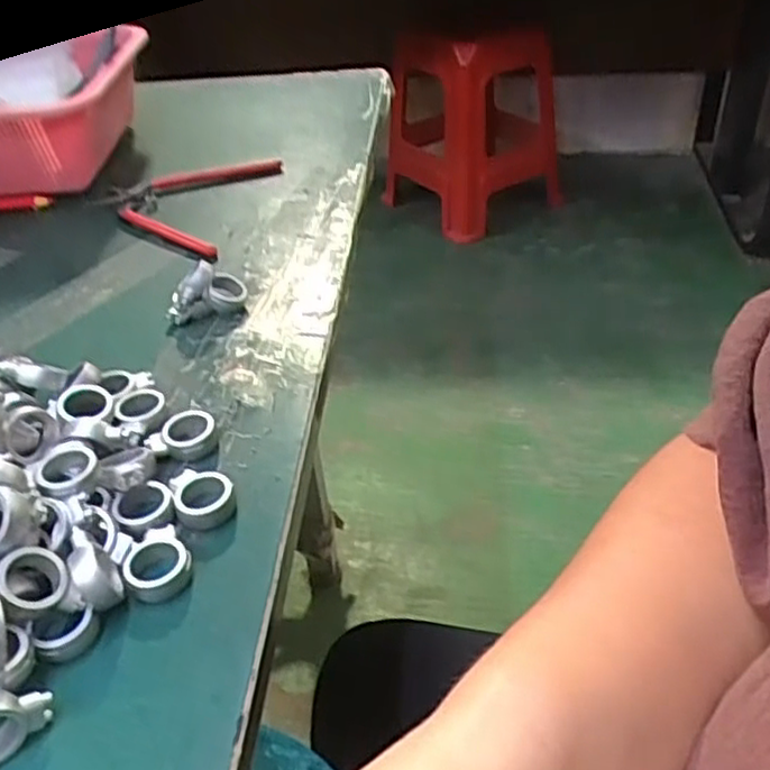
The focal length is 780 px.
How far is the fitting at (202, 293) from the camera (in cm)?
45.7
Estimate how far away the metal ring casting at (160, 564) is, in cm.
31.7
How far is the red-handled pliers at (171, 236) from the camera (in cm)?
57.3
